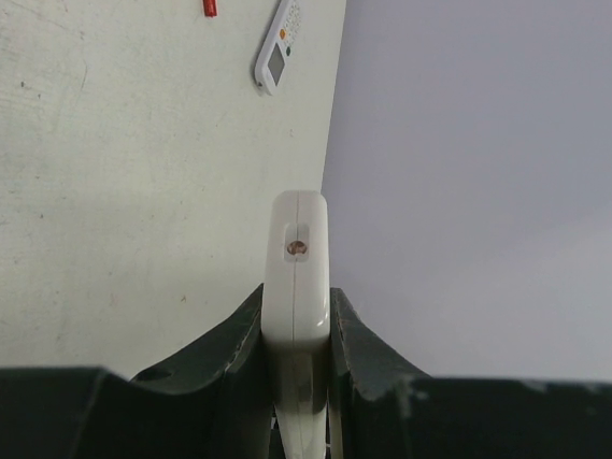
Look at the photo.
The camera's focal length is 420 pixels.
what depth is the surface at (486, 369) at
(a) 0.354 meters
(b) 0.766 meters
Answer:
b
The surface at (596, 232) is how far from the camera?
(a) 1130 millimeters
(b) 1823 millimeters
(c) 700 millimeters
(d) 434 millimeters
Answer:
c
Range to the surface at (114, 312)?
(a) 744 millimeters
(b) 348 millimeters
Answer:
b
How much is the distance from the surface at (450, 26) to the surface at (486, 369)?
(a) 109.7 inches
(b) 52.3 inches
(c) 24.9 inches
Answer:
c
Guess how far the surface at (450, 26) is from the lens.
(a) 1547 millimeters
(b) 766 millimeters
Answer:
b
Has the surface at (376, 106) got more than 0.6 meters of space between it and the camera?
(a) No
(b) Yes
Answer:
b
